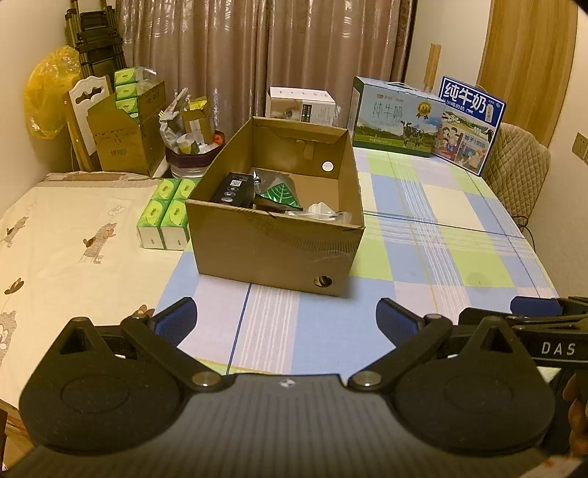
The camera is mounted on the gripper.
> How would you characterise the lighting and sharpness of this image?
The image is brightly lit and generally sharp.
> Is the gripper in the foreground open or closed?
It is open.
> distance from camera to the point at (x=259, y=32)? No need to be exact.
1249 millimeters
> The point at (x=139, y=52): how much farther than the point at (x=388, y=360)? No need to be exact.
1286 millimeters
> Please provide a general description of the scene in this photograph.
The photograph shows an indoor room with a table covered by a checked cloth in pale blue, green and white, on which an open cardboard box holds several items. Other cartons and green packs stand nearby, and brown curtains hang in the background. Black robotic gripper parts are visible in the foreground.
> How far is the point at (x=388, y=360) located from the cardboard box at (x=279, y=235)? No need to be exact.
255 millimeters
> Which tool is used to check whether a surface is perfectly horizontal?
A spirit level.
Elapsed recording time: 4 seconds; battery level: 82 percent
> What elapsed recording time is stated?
The stated elapsed recording time is 4 seconds.
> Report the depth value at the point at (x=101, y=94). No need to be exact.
1082 millimeters
